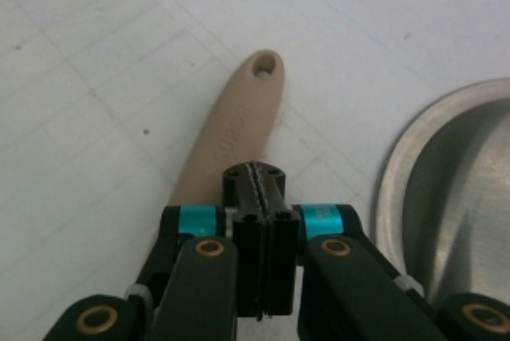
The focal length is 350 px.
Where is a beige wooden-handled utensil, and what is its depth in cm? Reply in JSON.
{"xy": [230, 143], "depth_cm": 9.9}
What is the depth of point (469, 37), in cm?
14.8
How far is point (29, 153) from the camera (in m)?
0.126
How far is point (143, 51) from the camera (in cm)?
14.3
